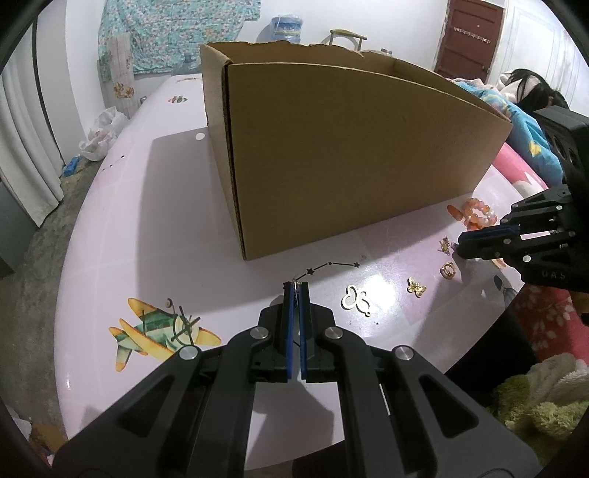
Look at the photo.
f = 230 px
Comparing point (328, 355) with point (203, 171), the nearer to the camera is point (328, 355).
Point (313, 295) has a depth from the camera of 131 mm.
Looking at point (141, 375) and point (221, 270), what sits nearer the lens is point (141, 375).
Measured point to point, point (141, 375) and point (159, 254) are 82 mm apart.
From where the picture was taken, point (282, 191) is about 104 mm away.
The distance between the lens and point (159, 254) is 133 mm.
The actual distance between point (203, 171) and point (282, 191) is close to 124 mm.
